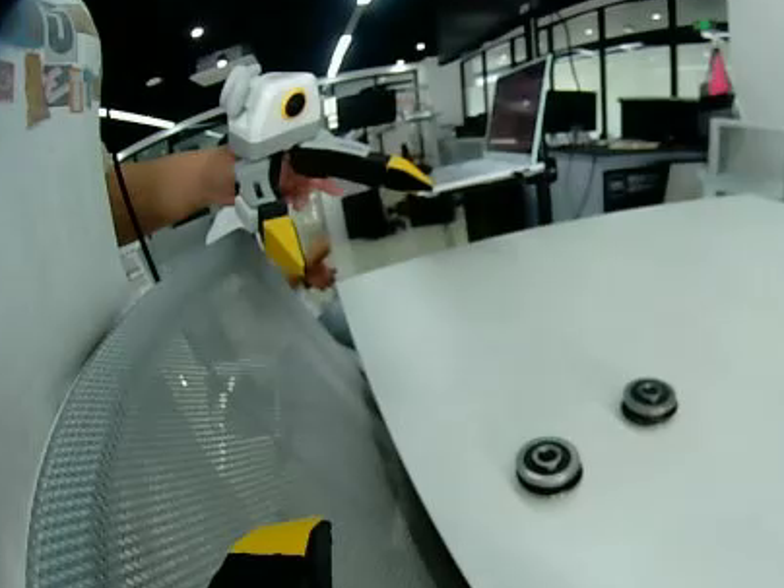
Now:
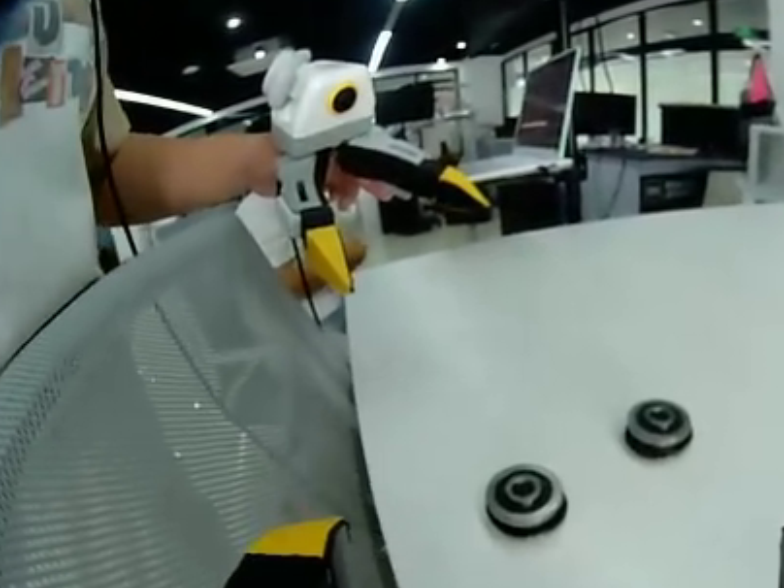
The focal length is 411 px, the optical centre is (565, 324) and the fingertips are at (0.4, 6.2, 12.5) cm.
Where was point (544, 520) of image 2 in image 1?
[565, 481]
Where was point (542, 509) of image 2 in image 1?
[563, 472]
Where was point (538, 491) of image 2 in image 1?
[559, 458]
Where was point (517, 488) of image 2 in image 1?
[542, 455]
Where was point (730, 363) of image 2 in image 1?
[705, 345]
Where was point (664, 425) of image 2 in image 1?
[654, 398]
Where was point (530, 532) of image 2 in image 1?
[554, 492]
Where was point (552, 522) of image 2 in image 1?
[571, 483]
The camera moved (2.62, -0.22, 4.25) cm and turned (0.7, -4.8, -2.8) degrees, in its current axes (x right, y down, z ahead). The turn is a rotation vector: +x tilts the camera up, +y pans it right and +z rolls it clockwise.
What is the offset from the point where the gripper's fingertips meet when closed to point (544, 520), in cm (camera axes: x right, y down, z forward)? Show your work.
Same point in image 1: (565, 481)
Lens distortion: large, but it mostly cancels out here
Without the rotation = (565, 481) rotated by (-0.7, 4.8, 2.8) degrees = (592, 488)
Parallax in x = 592 - 544 = 48 px
Pixels from centre = 592 - 565 = 27 px
Depth = (focal length · move right - pixels from centre · move ahead) / parallax = (411 · 2.62 - 27 · 4.25) / 48 = (1076.82 - 114.75) / 48 = 962.07 / 48 = 20.0 cm
Right of the camera ≈ -1.1 cm
Down from the camera ≈ 10.3 cm
Offset = (right, down, depth) - fingertips = (-1.1, 10.3, 20.0) - (0.4, 6.2, 12.5) = (-1.5, 4.1, 7.5) cm
Would the fingertips close on that exact spot? no
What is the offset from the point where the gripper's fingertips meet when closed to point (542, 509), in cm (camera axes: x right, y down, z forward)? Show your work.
Same point in image 1: (563, 472)
Lens distortion: small
Without the rotation = (563, 472) rotated by (-0.7, 4.8, 2.8) degrees = (590, 479)
Parallax in x = 590 - 542 = 48 px
Pixels from centre = 590 - 565 = 25 px
Depth = (focal length · move right - pixels from centre · move ahead) / parallax = (411 · 2.62 - 25 · 4.25) / 48 = (1076.82 - 106.25) / 48 = 970.57 / 48 = 20.2 cm
Right of the camera ≈ -1.2 cm
Down from the camera ≈ 9.8 cm
Offset = (right, down, depth) - fingertips = (-1.2, 9.8, 20.2) - (0.4, 6.2, 12.5) = (-1.6, 3.6, 7.7) cm
Would the fingertips close on that exact spot? no
